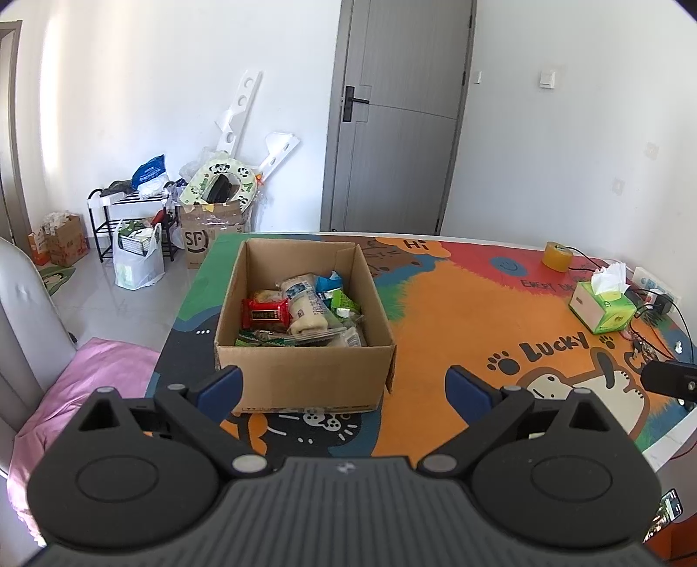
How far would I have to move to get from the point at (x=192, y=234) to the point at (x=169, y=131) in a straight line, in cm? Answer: 70.0
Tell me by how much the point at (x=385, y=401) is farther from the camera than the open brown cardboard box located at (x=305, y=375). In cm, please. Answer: 7.0
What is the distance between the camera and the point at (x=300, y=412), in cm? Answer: 31.4
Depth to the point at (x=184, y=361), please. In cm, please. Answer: 34.9
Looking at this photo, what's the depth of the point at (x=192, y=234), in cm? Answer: 170.3
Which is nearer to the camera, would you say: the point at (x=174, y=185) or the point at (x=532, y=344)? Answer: point at (x=532, y=344)
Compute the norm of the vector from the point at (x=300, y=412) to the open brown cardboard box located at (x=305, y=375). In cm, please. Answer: 7.2
